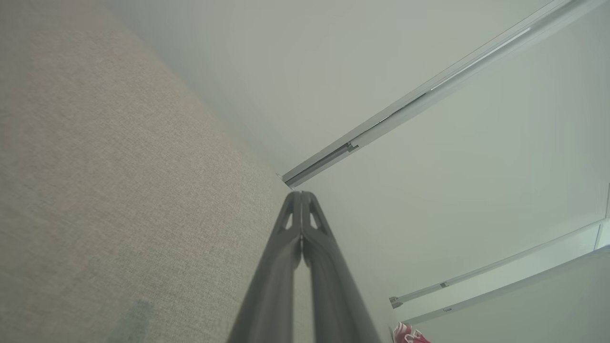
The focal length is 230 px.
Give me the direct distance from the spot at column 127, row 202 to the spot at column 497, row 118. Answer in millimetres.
Just about 828 mm.
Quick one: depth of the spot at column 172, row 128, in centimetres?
Approximately 23.9 cm.
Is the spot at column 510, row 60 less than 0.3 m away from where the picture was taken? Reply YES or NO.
NO.
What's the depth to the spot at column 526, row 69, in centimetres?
56.5 cm.
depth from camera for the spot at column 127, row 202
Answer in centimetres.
Around 16.2 cm.
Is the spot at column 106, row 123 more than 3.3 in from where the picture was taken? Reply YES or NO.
YES.
